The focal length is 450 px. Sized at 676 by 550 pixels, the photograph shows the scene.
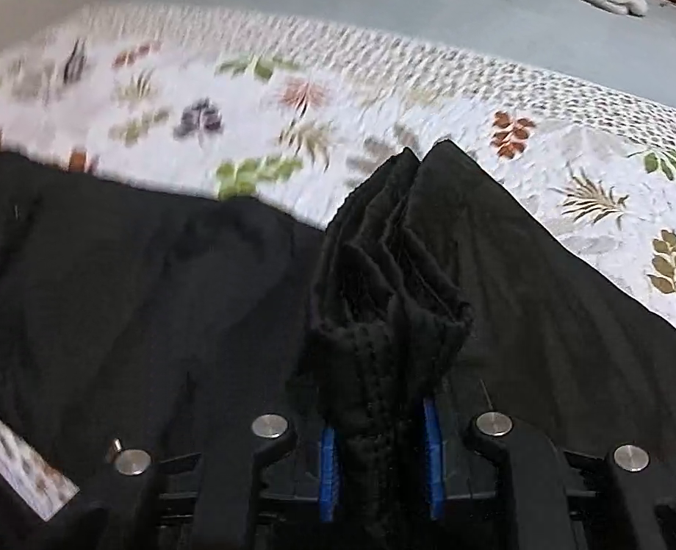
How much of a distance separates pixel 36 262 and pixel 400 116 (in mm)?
444

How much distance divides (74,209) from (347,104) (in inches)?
14.64

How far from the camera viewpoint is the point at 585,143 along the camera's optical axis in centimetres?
48.8

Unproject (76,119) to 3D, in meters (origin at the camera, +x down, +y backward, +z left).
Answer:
(-0.192, -0.497, 0.350)

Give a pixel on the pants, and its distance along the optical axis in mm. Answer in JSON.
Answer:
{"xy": [123, 304], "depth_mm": 279}

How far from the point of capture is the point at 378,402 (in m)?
0.089

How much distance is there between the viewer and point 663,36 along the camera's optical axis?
32.70 inches

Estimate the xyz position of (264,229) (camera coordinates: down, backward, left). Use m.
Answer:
(-0.032, -0.323, 0.053)

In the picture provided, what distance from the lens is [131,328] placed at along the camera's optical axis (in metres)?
0.272

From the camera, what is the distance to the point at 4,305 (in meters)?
0.269

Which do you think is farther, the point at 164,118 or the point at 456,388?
the point at 164,118

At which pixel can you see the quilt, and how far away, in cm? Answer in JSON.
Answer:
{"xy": [600, 134], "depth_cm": 50.0}

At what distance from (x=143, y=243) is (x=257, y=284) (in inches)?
3.65

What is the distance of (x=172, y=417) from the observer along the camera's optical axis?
0.251 meters

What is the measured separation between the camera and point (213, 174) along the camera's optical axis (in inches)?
17.33

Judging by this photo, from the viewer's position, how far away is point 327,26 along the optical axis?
71.8 centimetres

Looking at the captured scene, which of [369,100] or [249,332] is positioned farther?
[369,100]

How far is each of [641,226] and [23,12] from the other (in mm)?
1741

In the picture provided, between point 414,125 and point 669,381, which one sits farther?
point 414,125
